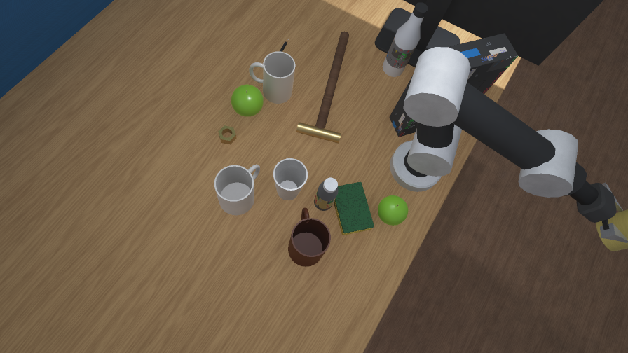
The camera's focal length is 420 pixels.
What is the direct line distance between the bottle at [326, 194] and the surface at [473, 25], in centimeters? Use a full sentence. The straight-line distance between the bottle at [326, 194] and the surface at [473, 25] is 59.6 cm.
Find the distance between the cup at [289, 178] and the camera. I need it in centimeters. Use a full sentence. The cup at [289, 178] is at a depth of 101.6 cm.
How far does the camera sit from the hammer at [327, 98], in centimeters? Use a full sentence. The z-distance from the camera to the hammer at [327, 98] is 109.8 cm.
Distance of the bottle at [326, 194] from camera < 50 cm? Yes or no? no
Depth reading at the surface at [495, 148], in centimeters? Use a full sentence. Measured from the camera, the surface at [495, 148] is 83.5 cm away.
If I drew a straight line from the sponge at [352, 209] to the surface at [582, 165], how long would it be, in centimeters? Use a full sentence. Between the sponge at [352, 209] and the surface at [582, 165], the distance is 184.6 cm.
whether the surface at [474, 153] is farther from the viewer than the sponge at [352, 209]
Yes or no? yes
